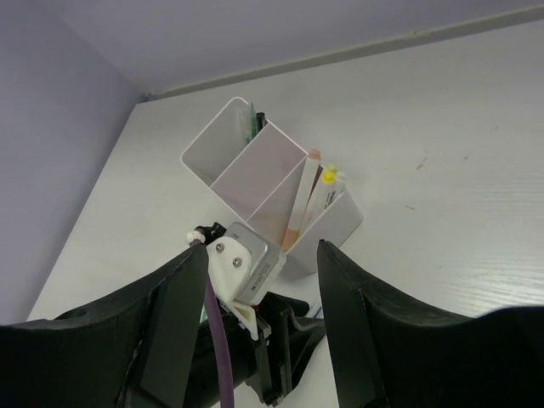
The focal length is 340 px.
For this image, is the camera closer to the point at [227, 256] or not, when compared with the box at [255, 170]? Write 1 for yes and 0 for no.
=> 1
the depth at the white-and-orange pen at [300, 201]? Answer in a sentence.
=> The camera sees the white-and-orange pen at [300, 201] at a depth of 13.5 in.
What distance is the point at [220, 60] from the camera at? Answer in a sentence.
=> The point at [220, 60] sits 25.5 in from the camera.
